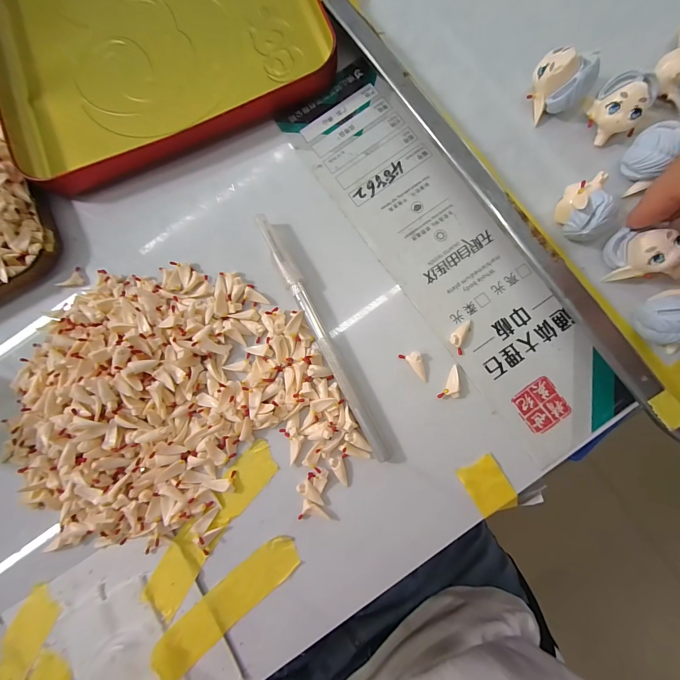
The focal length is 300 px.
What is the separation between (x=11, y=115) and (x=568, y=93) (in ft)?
1.036

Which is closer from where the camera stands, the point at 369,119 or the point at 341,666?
the point at 369,119

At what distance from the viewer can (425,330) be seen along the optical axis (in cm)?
16.1

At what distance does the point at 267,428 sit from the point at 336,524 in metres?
0.060

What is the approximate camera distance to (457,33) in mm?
175

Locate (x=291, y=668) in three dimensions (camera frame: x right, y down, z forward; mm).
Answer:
(-42, 285, 255)

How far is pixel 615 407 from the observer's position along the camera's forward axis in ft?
0.488

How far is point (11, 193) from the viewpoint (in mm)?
171

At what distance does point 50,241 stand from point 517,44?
294mm

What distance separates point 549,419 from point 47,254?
29.1 centimetres

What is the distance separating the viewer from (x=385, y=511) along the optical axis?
151mm

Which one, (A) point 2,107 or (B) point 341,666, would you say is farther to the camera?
(B) point 341,666

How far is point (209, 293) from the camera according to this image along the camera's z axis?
0.168 m

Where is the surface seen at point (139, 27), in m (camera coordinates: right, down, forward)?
(-0.134, -0.209, 0.197)

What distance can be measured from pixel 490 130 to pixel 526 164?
0.094ft

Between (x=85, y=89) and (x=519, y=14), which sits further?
(x=85, y=89)

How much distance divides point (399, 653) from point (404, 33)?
45.2 cm

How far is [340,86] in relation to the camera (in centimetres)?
18.2

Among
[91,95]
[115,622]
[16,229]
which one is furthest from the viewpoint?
[91,95]

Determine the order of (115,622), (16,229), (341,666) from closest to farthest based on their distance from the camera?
(115,622) < (16,229) < (341,666)

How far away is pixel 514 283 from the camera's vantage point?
16.0 centimetres

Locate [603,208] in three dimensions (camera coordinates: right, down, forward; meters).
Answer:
(0.121, -0.060, 0.136)

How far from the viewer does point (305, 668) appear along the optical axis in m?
0.255
